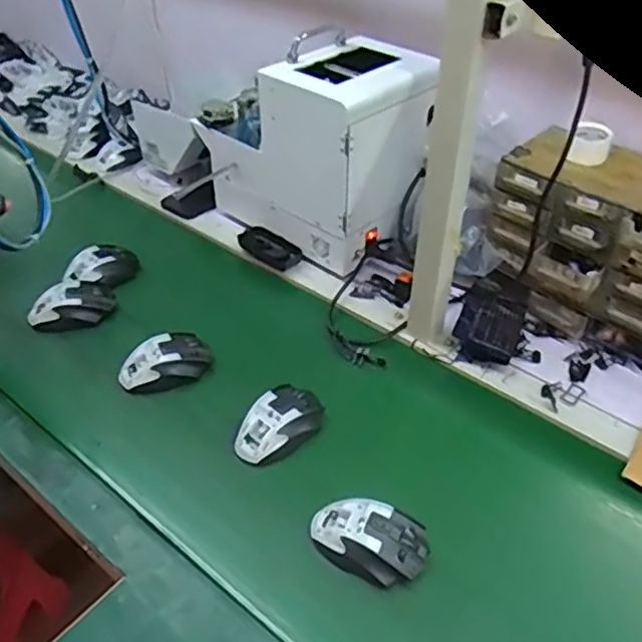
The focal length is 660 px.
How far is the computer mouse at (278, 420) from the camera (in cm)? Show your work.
Edges: (236, 456), (314, 394)
Real size: about 11.6 cm
Size in the image = sqrt((314 - 236)^2 + (456 - 394)^2) = 100 px
Depth = focal length * real size / size in the image = 660 * 11.6 / 100 = 76.6 cm
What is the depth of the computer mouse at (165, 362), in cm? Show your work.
Edges: (117, 379), (211, 350)
Real size: about 12.8 cm
Size in the image = sqrt((211 - 117)^2 + (379 - 350)^2) = 98 px
Depth = focal length * real size / size in the image = 660 * 12.8 / 98 = 86.2 cm
